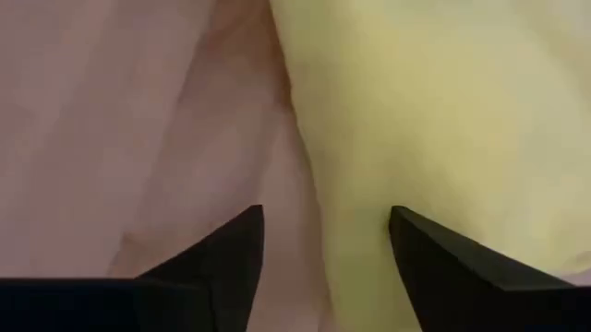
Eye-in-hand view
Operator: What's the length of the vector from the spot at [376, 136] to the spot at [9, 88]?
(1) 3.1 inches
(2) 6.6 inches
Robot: (2) 6.6 inches
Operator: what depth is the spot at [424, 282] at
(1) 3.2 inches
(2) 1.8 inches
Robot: (1) 3.2 inches
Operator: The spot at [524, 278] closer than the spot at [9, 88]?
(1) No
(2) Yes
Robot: (2) Yes
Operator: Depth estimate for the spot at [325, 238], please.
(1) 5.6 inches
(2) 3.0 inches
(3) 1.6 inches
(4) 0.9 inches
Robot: (1) 5.6 inches
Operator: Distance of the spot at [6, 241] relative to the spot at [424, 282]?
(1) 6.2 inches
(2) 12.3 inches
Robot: (1) 6.2 inches
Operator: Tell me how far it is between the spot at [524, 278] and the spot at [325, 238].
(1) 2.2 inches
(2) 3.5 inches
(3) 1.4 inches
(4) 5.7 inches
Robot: (2) 3.5 inches
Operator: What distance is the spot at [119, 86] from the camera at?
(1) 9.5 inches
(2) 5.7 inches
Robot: (2) 5.7 inches
